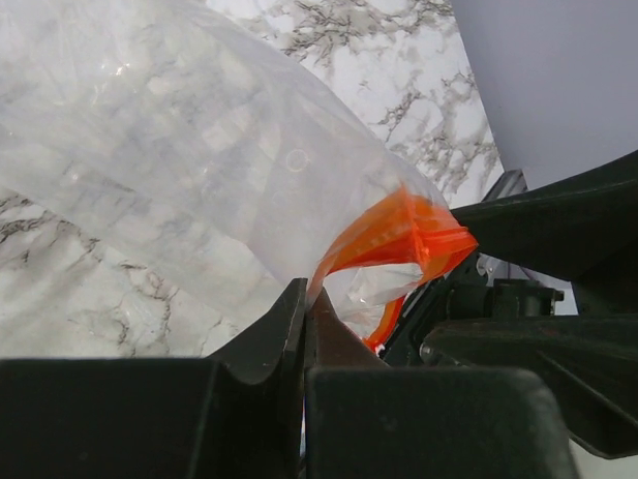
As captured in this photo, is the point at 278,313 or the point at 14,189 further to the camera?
the point at 14,189

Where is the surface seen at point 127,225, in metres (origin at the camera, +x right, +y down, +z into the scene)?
(-0.144, -0.011, 0.306)

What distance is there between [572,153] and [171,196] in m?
0.628

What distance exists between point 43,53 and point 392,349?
0.447 meters

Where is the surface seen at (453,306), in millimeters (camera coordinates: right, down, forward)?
(186, 93, 557)

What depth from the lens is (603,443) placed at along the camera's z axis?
0.146m

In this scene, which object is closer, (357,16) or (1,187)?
(1,187)

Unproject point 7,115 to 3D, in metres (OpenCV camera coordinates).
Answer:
(-0.199, -0.079, 0.260)

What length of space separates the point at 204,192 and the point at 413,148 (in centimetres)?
30.1

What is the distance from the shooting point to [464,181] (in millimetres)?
615

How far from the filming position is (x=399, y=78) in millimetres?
516

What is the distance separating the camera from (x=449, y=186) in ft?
1.927

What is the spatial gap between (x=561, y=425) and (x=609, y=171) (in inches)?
6.67

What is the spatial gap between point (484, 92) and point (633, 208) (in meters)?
0.582

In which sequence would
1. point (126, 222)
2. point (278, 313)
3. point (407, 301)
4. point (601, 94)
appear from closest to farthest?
1. point (278, 313)
2. point (126, 222)
3. point (407, 301)
4. point (601, 94)

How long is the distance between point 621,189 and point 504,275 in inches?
21.05

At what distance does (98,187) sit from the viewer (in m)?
0.293

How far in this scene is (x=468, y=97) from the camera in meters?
0.625

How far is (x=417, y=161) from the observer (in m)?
0.539

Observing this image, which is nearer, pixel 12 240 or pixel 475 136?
pixel 12 240

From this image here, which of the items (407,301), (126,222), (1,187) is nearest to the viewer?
(1,187)

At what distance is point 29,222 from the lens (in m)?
0.267

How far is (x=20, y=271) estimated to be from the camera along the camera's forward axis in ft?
0.863
